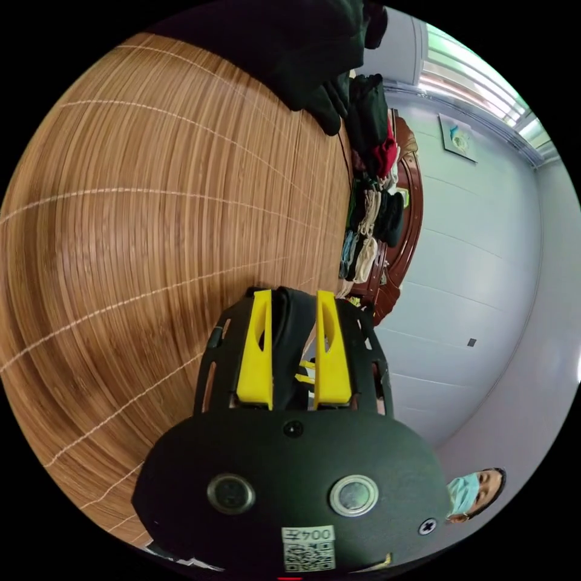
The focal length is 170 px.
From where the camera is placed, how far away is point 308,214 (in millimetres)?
405

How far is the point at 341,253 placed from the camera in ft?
4.00

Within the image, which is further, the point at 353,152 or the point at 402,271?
the point at 402,271

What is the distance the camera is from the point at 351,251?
121.6 cm

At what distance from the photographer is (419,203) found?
4.790ft

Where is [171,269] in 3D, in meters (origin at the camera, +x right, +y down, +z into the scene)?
(-0.105, -0.024, 0.127)

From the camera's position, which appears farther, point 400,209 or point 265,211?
point 400,209

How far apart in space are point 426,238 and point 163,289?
93.30 inches

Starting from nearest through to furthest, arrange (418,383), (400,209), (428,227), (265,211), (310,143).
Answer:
(265,211)
(310,143)
(400,209)
(428,227)
(418,383)

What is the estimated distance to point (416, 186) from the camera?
141.5 centimetres

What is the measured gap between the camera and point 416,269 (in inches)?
69.21

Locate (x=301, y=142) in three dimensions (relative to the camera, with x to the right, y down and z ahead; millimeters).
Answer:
(19, -317, 269)

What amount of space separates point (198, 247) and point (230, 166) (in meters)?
0.10

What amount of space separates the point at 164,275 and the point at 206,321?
0.07m

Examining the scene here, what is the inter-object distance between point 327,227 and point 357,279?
694mm

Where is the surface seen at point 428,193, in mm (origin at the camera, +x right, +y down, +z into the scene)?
(1639, -1230, 1433)

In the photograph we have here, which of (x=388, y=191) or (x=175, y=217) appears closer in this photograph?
(x=175, y=217)

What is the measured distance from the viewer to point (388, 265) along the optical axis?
70.61 inches

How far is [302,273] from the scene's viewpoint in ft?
1.52

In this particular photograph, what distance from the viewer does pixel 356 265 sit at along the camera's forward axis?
121.9cm

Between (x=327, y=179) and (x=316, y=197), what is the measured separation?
0.461 ft

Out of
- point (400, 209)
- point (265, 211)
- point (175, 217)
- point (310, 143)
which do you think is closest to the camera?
point (175, 217)

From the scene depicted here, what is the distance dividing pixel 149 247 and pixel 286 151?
10.61 inches
